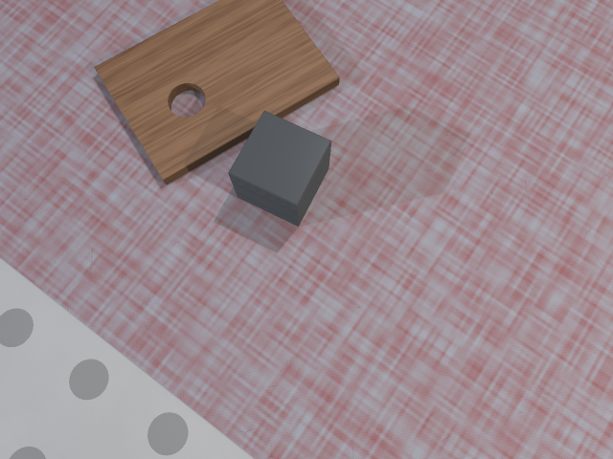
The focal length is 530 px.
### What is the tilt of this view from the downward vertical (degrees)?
15°

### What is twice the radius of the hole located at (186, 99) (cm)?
2.4 centimetres

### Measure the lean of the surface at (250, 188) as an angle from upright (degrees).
1°

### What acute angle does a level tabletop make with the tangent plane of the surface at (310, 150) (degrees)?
0°

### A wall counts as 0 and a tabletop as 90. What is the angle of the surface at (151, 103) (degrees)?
90°

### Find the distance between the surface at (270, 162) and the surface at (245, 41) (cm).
10.5 centimetres

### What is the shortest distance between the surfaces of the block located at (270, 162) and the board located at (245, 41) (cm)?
1.0 centimetres

